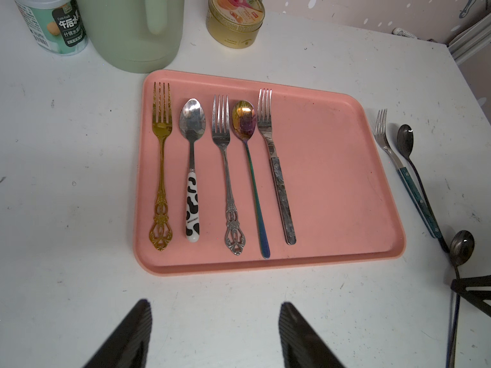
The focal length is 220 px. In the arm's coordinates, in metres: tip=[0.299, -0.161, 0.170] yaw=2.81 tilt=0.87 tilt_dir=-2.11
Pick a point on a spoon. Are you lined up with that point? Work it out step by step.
Spoon: pixel (192, 123)
Going straight down, the gripper lands at: (183, 291)
Offset right in the image ≈ -0.001 m
Offset up in the image ≈ 0.200 m
Image right, in the arm's axes = (cos(yaw), sin(yaw)) = (cos(2.81), sin(2.81)) = (-0.946, 0.326)
Image up, in the arm's axes = (-sin(yaw), cos(yaw)) = (-0.326, -0.946)
Move = offset right · image right + offset up · image up = -0.001 · (-0.946, 0.326) + 0.200 · (-0.326, -0.946) = (-0.064, -0.190) m
Target = tip + move = (0.299, -0.161) + (-0.064, -0.190) = (0.235, -0.351) m
Length of the move = √((-0.064)² + (-0.190)²) = 0.200 m
Lined up (within 0.02 m)? 0.200 ≥ 0.02, so no
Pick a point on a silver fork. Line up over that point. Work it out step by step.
Silver fork: pixel (234, 236)
Going straight down, the gripper lands at: (183, 291)
Offset right in the image ≈ 0.060 m
Offset up in the image ≈ 0.058 m
Image right, in the arm's axes = (cos(yaw), sin(yaw)) = (cos(2.81), sin(2.81)) = (-0.946, 0.326)
Image up, in the arm's axes = (-sin(yaw), cos(yaw)) = (-0.326, -0.946)
Move = offset right · image right + offset up · image up = 0.060 · (-0.946, 0.326) + 0.058 · (-0.326, -0.946) = (-0.076, -0.035) m
Target = tip + move = (0.299, -0.161) + (-0.076, -0.035) = (0.223, -0.196) m
Length of the move = √((-0.076)² + (-0.035)²) = 0.084 m
Lined up to begin with (within 0.02 m)? 0.084 ≥ 0.02, so no
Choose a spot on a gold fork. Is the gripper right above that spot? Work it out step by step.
Gold fork: pixel (160, 235)
Going straight down, the gripper lands at: (183, 291)
Offset right in the image ≈ -0.031 m
Offset up in the image ≈ 0.055 m
Image right, in the arm's axes = (cos(yaw), sin(yaw)) = (cos(2.81), sin(2.81)) = (-0.946, 0.326)
Image up, in the arm's axes = (-sin(yaw), cos(yaw)) = (-0.326, -0.946)
Move = offset right · image right + offset up · image up = -0.031 · (-0.946, 0.326) + 0.055 · (-0.326, -0.946) = (0.011, -0.062) m
Target = tip + move = (0.299, -0.161) + (0.011, -0.062) = (0.310, -0.223) m
Length of the move = √(0.011² + (-0.062)²) = 0.063 m
Lined up (within 0.02 m)? 0.063 ≥ 0.02, so no
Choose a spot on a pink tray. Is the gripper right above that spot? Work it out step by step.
Pink tray: pixel (347, 226)
Going straight down, the gripper lands at: (183, 291)
Offset right in the image ≈ 0.233 m
Offset up in the image ≈ 0.078 m
Image right, in the arm's axes = (cos(yaw), sin(yaw)) = (cos(2.81), sin(2.81)) = (-0.946, 0.326)
Image up, in the arm's axes = (-sin(yaw), cos(yaw)) = (-0.326, -0.946)
Move = offset right · image right + offset up · image up = 0.233 · (-0.946, 0.326) + 0.078 · (-0.326, -0.946) = (-0.246, 0.002) m
Target = tip + move = (0.299, -0.161) + (-0.246, 0.002) = (0.053, -0.159) m
Length of the move = √((-0.246)² + 0.002²) = 0.246 m
Lined up (within 0.02 m)? 0.246 ≥ 0.02, so no
